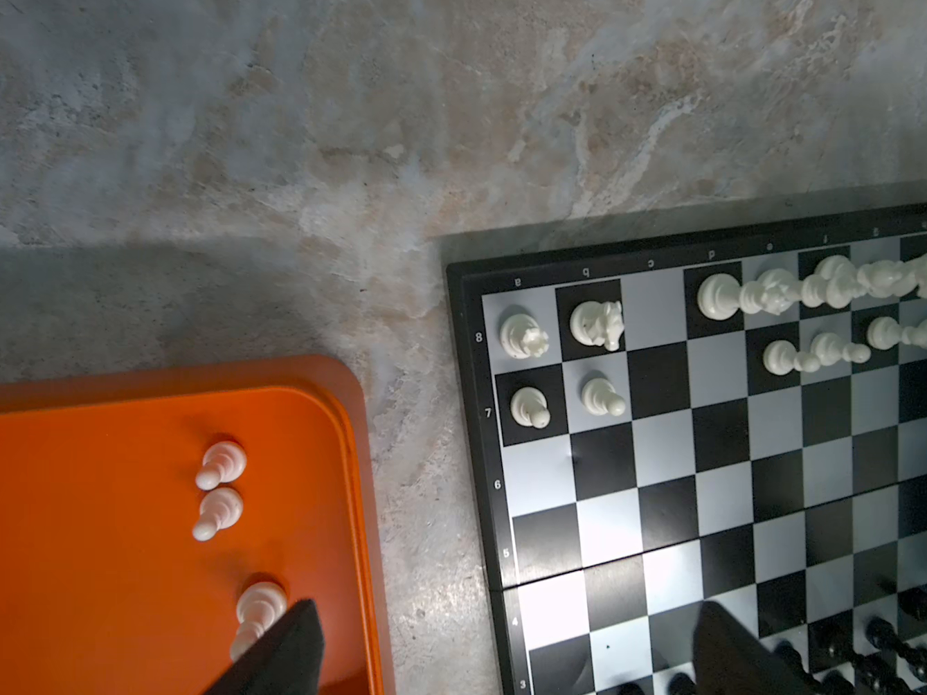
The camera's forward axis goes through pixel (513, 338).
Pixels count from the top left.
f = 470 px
> Locate the white pawn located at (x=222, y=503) relative to the gripper fingertips. Express the answer as x, y, z in centimeters on the camera axes x right, y down, z forward.
(-11.7, 0.7, 10.0)
